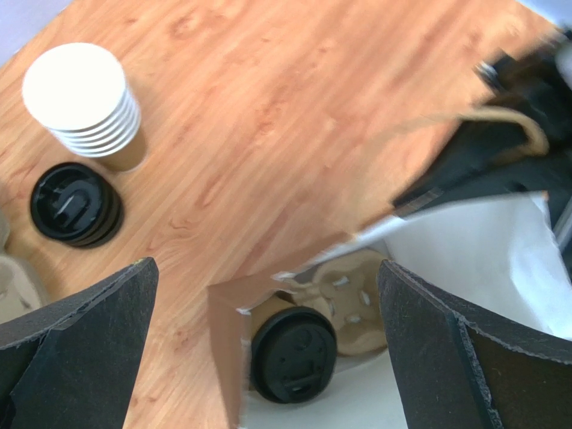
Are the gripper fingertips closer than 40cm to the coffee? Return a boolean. true
